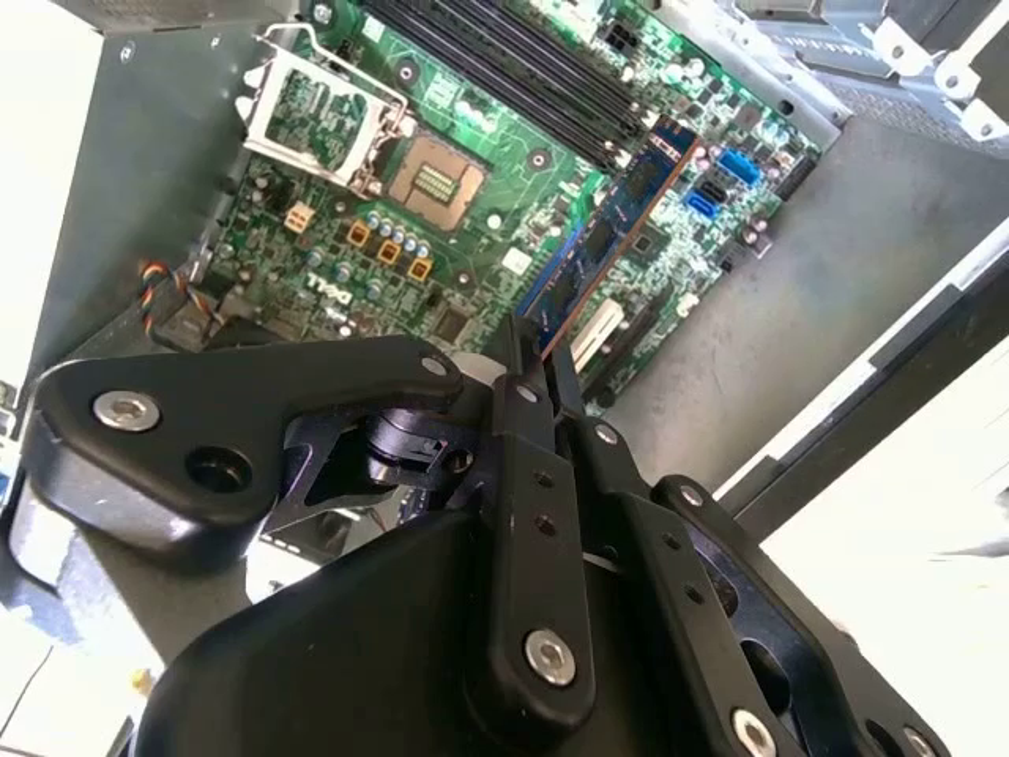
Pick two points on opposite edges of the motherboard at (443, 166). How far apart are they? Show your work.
Physical size ≈ 26.3 cm
Opposite edges: (247, 120), (769, 242)
Apparent size = √((769 - 247)² + (242 - 120)²) = 536 px
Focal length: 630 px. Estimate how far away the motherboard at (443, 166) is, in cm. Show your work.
Depth = focal length · physical size / apparent size = 630 · 26.3 / 536 = 30.9 cm
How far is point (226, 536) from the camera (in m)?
0.067
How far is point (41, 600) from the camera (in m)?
0.076
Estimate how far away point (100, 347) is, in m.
0.267
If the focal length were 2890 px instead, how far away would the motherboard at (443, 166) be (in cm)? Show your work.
Depth = focal length · physical size / apparent size = 2890 · 26.3 / 536 = 141.8 cm
